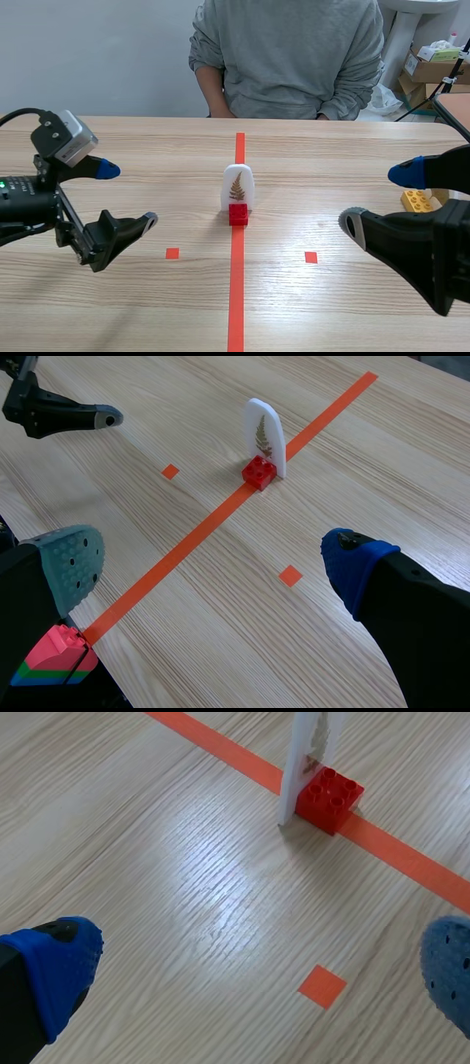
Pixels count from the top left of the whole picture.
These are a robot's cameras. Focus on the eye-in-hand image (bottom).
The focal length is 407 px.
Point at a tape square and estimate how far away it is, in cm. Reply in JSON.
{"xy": [321, 985], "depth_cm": 22.7}
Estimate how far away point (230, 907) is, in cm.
25.1
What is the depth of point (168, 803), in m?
0.287
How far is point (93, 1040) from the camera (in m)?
0.228
